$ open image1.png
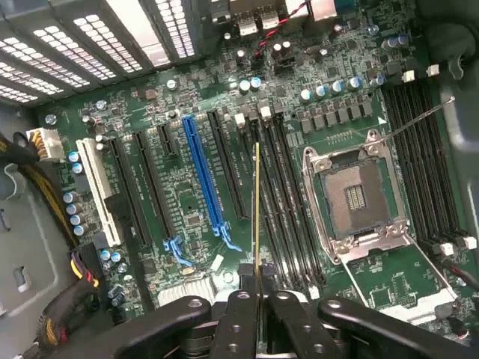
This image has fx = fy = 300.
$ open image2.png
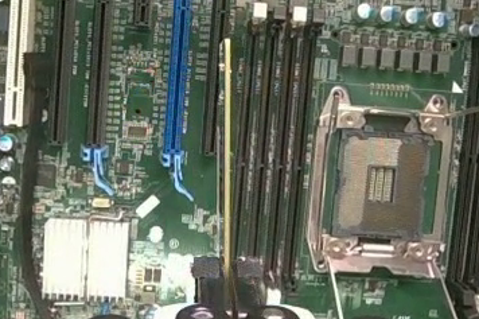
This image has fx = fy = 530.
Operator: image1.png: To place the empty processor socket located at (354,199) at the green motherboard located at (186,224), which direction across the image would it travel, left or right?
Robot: left
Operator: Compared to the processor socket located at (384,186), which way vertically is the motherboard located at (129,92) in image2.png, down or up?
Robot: up
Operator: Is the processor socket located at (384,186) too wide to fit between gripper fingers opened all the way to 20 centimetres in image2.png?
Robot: nope
